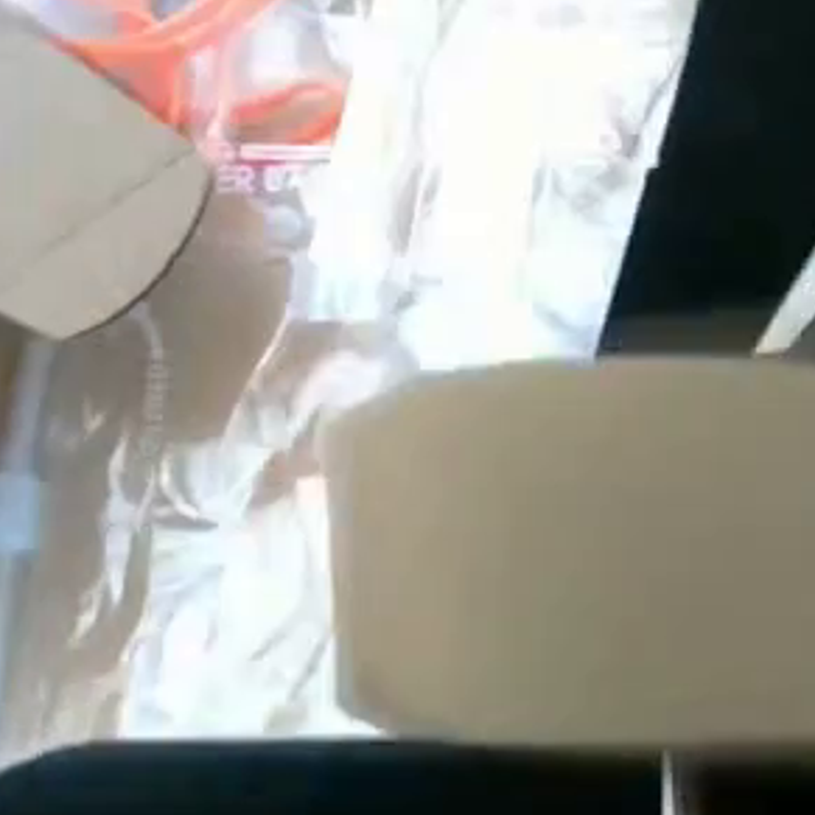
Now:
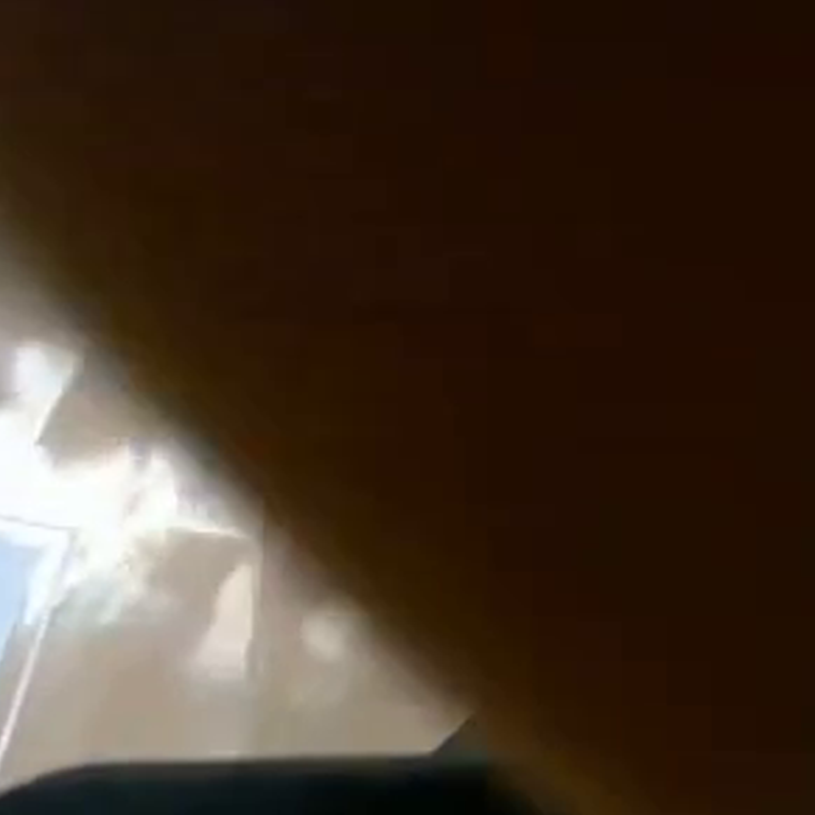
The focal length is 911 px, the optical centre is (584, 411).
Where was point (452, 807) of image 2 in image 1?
on the gripper
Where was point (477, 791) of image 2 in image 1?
on the gripper
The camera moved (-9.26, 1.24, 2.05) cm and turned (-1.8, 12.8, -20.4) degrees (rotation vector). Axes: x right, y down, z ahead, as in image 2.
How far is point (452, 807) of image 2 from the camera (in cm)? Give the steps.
Match in image 1: it moves with the camera, so can't triangulate
Estimated depth ~ 3.5 cm
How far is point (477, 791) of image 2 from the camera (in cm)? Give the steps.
Match in image 1: it moves with the camera, so can't triangulate
Estimated depth ~ 3.5 cm
